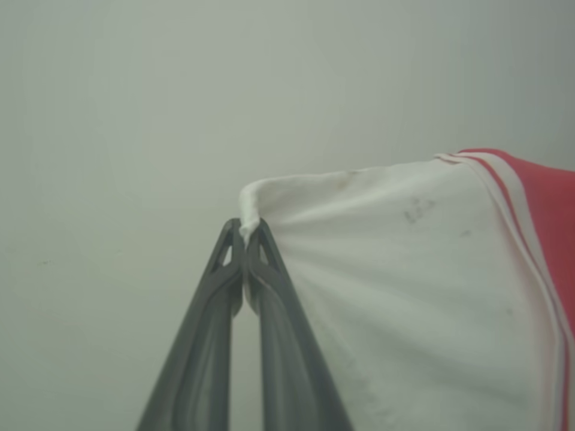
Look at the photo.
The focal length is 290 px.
In this image, the depth of the point at <48, 55> is roughly 39.4 centimeters.
The point at <6, 66> sits 37.4 centimeters from the camera.
From where the picture was taken, the pale plain wall at pixel <114, 120> is about 44.0 centimeters away.
Straight-line distance, the point at <47, 93> to the pale plain wall at pixel <114, 120>: 10.2 centimeters.
